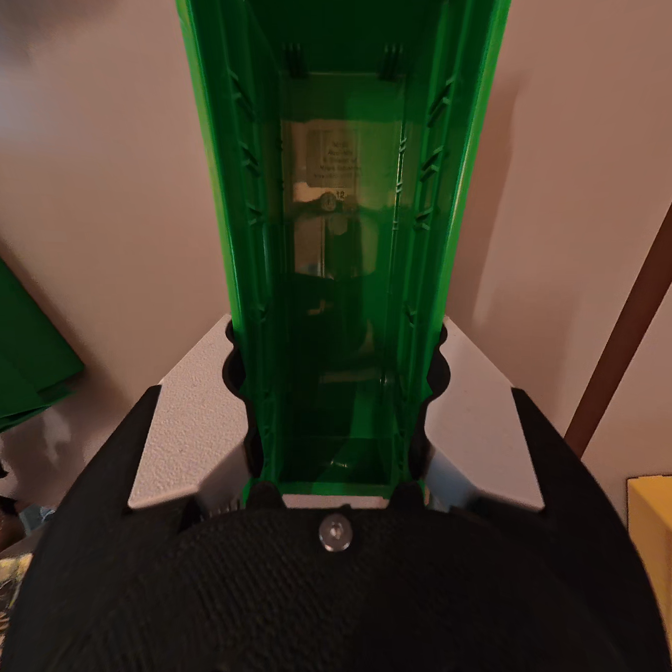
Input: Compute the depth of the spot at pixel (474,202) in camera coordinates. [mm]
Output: The camera is 186 mm from the spot at pixel (474,202).
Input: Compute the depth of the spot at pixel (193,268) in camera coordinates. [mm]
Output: The camera is 240 mm from the spot at pixel (193,268).
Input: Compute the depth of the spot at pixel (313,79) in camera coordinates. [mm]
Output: The camera is 161 mm from the spot at pixel (313,79).
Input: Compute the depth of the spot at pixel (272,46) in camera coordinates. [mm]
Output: The camera is 142 mm from the spot at pixel (272,46).
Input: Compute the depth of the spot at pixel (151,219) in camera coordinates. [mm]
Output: The camera is 232 mm from the spot at pixel (151,219).
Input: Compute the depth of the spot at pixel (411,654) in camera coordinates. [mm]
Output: The camera is 38 mm from the spot at pixel (411,654).
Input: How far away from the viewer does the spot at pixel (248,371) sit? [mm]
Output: The spot at pixel (248,371) sits about 128 mm away.
